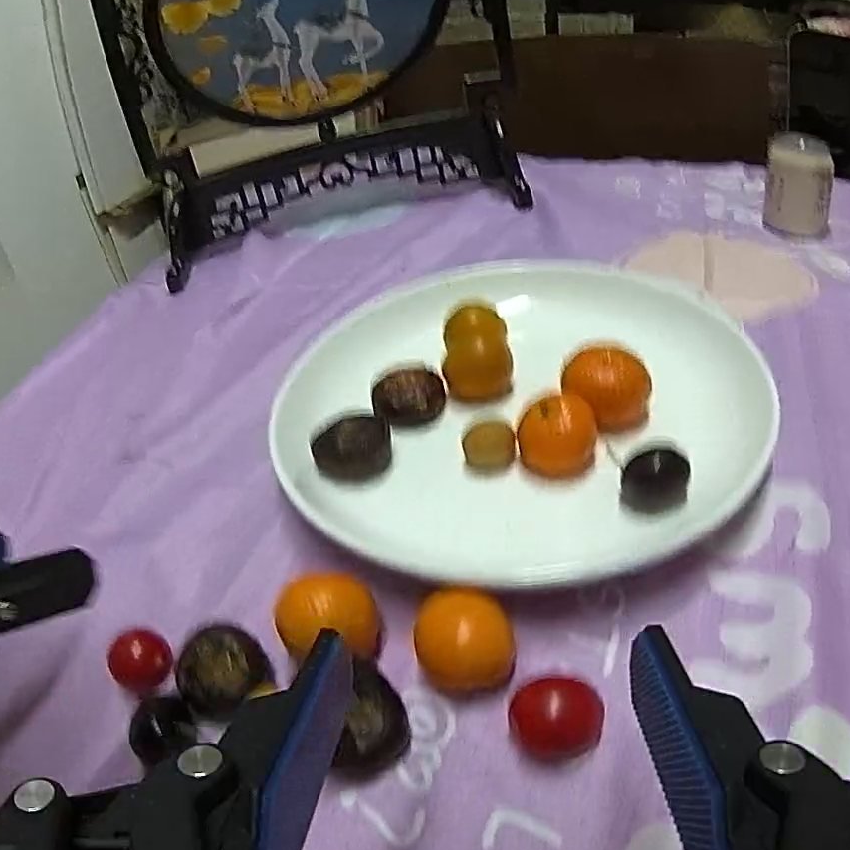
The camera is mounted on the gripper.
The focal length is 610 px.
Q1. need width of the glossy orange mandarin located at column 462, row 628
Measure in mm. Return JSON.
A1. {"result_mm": 36}

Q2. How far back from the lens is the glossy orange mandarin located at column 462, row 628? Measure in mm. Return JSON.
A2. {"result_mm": 208}

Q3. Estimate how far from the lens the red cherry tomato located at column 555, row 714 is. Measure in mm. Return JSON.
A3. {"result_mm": 185}

